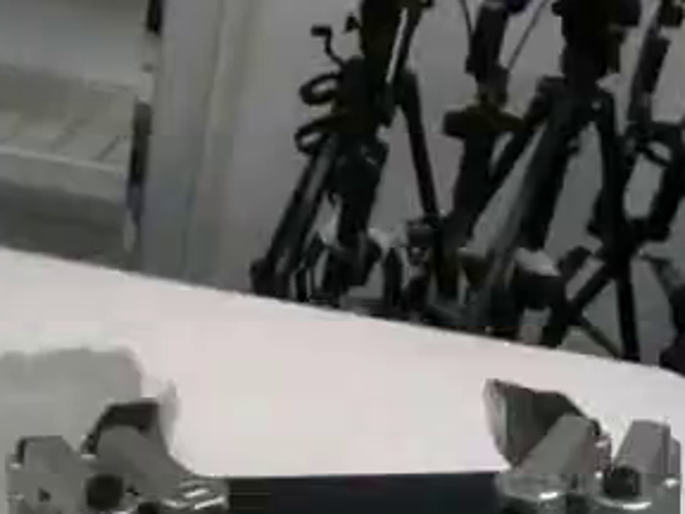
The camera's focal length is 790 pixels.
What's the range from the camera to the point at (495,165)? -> 106.3 centimeters.
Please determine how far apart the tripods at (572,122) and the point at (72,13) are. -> 76.1 centimeters.
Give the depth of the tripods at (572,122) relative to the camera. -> 103.0 centimeters.
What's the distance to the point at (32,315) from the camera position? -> 45.5 centimeters.
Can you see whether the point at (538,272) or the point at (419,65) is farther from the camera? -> The point at (419,65).
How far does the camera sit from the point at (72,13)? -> 119.4 centimeters.
